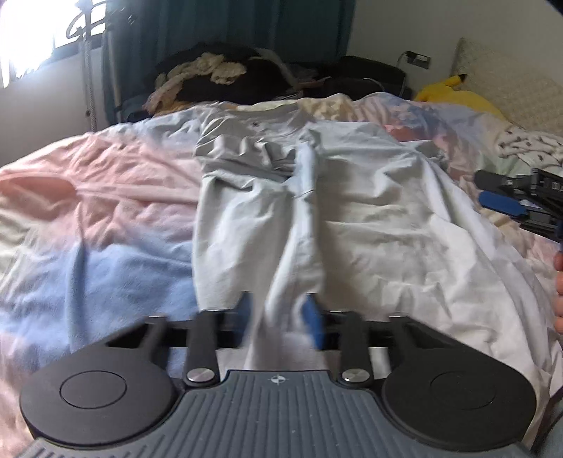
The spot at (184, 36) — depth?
1.110 metres
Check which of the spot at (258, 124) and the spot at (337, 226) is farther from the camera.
The spot at (258, 124)
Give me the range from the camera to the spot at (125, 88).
1.077 metres
